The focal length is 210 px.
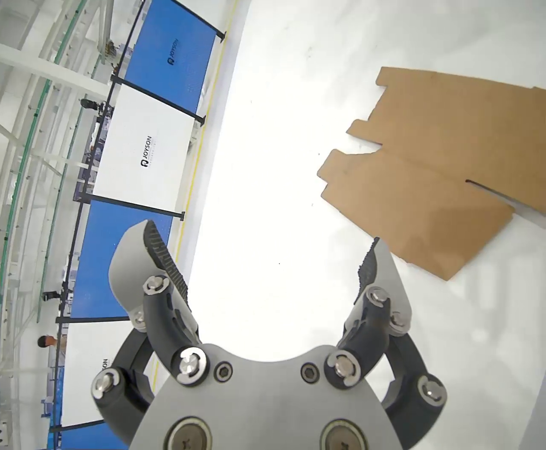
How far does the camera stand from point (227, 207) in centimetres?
44.9

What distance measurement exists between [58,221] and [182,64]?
3.757 metres

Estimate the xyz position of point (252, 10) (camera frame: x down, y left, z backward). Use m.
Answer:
(-0.628, 0.038, -0.540)

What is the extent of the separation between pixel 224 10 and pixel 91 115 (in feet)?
10.216

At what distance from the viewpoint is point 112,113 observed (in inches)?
91.99

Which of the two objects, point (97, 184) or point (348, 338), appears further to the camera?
point (97, 184)

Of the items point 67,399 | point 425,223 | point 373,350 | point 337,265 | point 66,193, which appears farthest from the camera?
point 66,193

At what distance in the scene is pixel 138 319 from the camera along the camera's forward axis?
3.21 inches

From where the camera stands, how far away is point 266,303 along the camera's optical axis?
29.7 cm

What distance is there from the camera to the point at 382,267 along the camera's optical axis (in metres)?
0.101

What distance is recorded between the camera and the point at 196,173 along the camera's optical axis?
2773 millimetres

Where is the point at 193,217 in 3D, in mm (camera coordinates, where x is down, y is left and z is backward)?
(-167, 928, -2598)

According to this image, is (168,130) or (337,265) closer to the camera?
(337,265)

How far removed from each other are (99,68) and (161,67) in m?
3.149

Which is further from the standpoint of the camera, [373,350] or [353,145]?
[353,145]

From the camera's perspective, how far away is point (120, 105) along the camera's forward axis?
229.7 cm

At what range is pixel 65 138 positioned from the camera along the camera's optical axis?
3.758m

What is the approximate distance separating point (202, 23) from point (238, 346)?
4052mm

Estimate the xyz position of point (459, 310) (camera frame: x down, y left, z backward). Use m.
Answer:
(0.060, -0.145, -0.143)

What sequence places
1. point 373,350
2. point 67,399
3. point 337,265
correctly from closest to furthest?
1. point 373,350
2. point 337,265
3. point 67,399

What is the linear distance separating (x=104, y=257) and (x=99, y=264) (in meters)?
0.108

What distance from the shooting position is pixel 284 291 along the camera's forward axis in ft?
0.909

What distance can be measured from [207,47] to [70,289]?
146.59 inches
